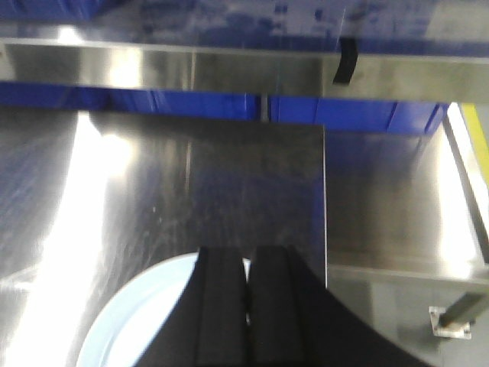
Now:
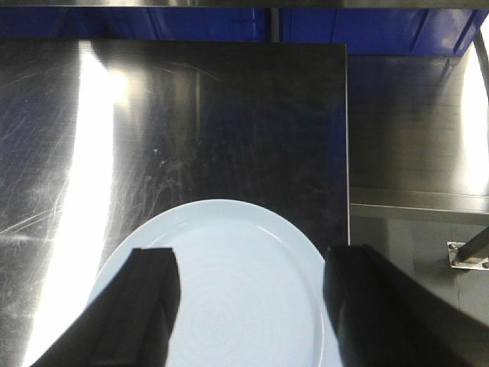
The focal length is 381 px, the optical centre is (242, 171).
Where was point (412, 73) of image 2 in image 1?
[388, 148]
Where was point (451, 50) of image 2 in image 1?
[422, 129]
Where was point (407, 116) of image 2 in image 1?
[386, 187]
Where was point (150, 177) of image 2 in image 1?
[148, 233]
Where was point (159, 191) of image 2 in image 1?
[155, 245]
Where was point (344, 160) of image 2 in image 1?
[323, 222]
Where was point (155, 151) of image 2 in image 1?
[154, 209]
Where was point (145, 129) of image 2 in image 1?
[146, 190]
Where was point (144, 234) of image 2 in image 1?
[141, 283]
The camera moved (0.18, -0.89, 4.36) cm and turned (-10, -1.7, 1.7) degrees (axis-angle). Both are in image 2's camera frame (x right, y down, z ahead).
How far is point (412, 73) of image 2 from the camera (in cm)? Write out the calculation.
Same point in image 1: (388, 148)
Lens distortion: small
Corrected for the turn = (388, 148) rotated by (10, 1.7, -1.7) degrees = (404, 74)
Disparity in x = 404 - 412 = -8 px, too small to triangulate
Depth by eye ≈ 94.5 cm
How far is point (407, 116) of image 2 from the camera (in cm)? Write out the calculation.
Same point in image 1: (386, 187)
Lens distortion: small
Corrected for the turn = (386, 187) rotated by (10, 1.7, -1.7) degrees = (400, 115)
Disparity in x = 400 - 407 = -7 px, too small to triangulate
Depth by eye ≈ 87.8 cm
